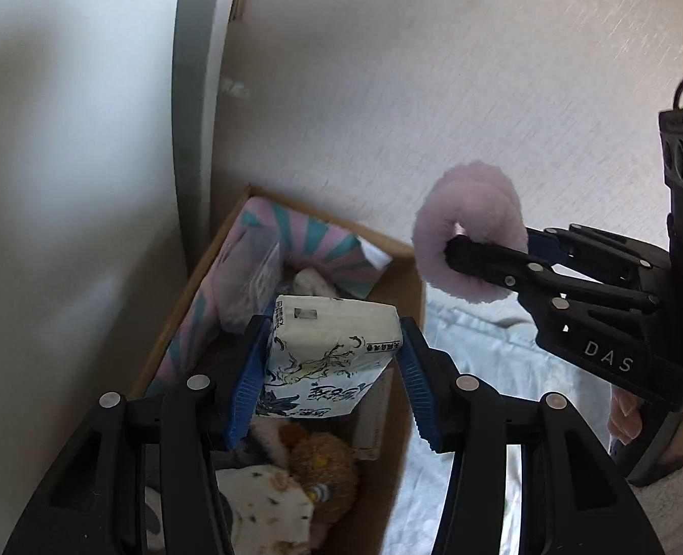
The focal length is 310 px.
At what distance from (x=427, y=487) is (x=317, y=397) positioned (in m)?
0.306

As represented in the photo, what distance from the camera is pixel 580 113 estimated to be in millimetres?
161

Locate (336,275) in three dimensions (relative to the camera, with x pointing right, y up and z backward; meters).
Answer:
(-0.005, 0.002, -0.347)

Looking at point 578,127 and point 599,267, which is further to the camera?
point 578,127

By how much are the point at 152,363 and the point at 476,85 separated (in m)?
0.320

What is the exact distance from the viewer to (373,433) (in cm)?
23.2

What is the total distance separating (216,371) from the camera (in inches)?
3.24

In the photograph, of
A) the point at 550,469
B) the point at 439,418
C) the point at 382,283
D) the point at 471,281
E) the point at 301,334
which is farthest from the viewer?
the point at 382,283

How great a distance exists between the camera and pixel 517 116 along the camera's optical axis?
0.617 feet

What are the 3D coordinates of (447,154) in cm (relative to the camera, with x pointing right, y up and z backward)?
(9.2, 10.4, -24.0)

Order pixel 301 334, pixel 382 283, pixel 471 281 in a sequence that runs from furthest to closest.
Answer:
pixel 382 283 > pixel 471 281 > pixel 301 334

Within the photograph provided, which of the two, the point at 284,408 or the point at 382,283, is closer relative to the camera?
the point at 284,408

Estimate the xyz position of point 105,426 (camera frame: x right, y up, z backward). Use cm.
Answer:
(-5.7, -3.7, -5.3)

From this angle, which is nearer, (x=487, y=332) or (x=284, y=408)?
(x=284, y=408)

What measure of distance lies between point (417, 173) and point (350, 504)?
29.1 centimetres

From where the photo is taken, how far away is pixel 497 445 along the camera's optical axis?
2.15 inches

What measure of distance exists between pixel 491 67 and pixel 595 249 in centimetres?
14.8

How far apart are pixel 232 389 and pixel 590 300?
12.5 centimetres

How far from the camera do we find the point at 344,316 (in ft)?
0.346

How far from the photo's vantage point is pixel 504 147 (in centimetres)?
21.2

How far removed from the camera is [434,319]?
38.2cm

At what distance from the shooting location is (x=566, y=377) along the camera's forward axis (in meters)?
0.369

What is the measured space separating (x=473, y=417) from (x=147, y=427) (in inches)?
3.15
